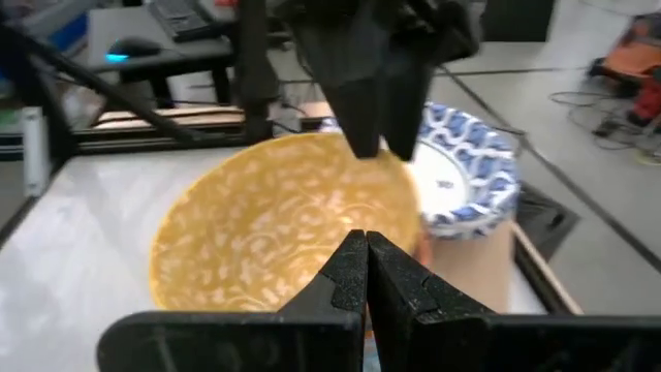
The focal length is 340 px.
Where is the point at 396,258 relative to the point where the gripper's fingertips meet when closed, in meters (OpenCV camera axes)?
(0.005, -0.001, -0.027)

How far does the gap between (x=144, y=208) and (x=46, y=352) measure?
0.234 meters

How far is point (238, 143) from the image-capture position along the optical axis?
689mm

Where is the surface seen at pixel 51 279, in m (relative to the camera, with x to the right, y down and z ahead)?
(-0.378, 0.122, 0.443)

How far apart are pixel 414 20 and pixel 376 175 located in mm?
89

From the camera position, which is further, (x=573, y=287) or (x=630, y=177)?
(x=630, y=177)

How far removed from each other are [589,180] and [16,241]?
272.8 centimetres

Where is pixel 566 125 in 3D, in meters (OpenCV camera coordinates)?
(1.900, -0.512, 2.718)

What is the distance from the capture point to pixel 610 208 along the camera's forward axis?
1.978 metres

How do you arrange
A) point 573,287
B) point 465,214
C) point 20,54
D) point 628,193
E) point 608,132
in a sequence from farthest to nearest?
point 608,132, point 628,193, point 573,287, point 20,54, point 465,214

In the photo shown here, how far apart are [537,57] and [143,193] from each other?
4.464 metres

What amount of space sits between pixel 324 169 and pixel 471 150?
0.224m

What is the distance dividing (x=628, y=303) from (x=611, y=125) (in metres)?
1.889

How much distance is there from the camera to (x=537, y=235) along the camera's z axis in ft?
3.042

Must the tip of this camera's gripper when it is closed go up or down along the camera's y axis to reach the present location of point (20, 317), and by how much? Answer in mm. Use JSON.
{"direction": "down", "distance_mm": 138}

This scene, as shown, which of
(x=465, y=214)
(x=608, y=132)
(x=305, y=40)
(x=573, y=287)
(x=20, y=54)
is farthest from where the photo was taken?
(x=608, y=132)

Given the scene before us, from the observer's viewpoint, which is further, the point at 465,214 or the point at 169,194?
the point at 169,194

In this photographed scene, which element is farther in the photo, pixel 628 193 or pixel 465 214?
pixel 628 193

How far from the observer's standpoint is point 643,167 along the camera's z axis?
229.6cm

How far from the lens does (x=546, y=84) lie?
10.873 feet

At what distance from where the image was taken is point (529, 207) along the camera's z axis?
998 millimetres

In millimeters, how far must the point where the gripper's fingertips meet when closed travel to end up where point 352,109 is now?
77

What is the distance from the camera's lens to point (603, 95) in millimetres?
3146

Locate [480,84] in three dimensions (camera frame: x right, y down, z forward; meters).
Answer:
(1.444, -1.024, 3.288)

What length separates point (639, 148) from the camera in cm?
247.4

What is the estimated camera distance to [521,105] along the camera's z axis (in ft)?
9.740

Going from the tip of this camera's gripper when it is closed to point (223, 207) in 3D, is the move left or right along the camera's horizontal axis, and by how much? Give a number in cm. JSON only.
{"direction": "left", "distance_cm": 6.7}
